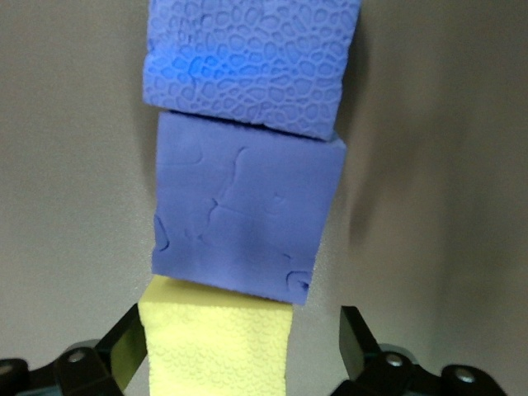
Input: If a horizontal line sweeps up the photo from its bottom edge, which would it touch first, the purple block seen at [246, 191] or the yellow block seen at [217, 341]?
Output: The yellow block
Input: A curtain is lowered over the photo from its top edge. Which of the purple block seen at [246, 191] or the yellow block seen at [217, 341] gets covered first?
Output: The purple block
